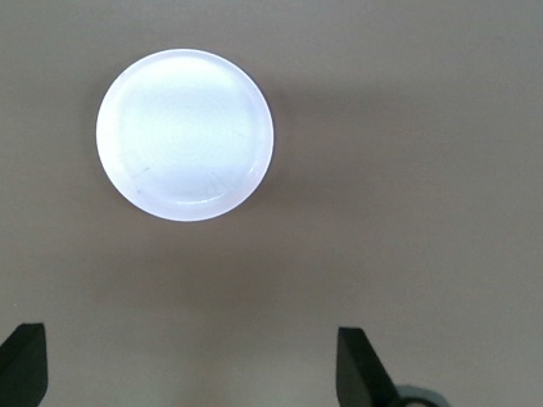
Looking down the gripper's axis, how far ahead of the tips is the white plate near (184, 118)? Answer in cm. 37.1
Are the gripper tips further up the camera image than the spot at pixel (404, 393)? yes
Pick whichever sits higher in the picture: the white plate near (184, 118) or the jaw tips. the white plate near (184, 118)
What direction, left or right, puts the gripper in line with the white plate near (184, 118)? left
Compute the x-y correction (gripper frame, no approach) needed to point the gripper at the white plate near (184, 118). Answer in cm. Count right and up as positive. -3.3, 5.9
